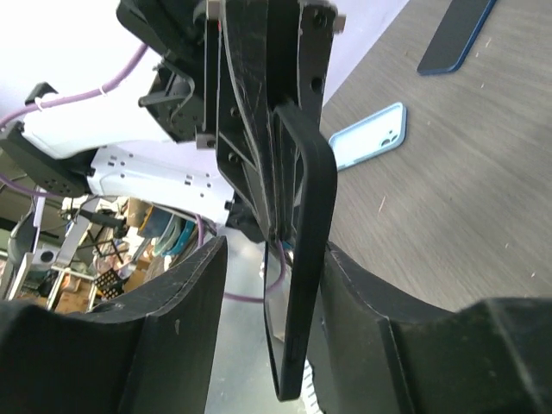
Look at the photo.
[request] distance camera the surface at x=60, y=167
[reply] 41.6 centimetres
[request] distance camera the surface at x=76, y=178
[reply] 43.5 centimetres
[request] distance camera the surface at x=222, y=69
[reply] 18.5 centimetres
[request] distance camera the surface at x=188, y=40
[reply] 24.7 centimetres
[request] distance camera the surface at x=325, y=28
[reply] 17.8 centimetres
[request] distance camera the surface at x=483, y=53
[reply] 42.4 centimetres
